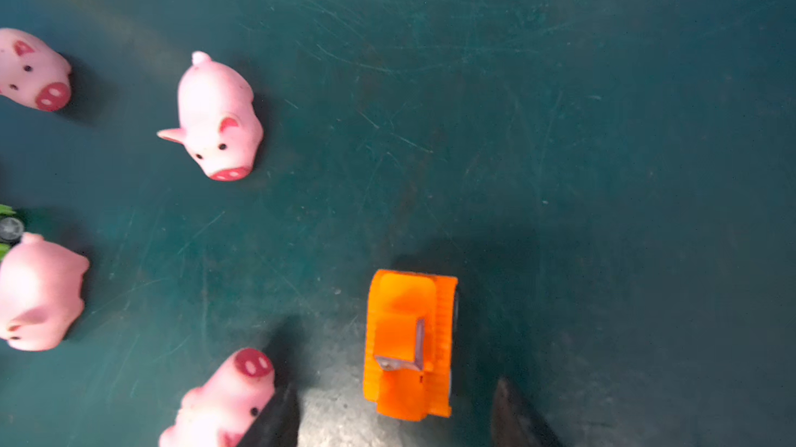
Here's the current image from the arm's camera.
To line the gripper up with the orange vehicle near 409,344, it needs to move 0.008 meters to the right.
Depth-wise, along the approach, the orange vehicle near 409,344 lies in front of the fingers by 0.014 meters.
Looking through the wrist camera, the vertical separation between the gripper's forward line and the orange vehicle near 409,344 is 0.003 meters up.
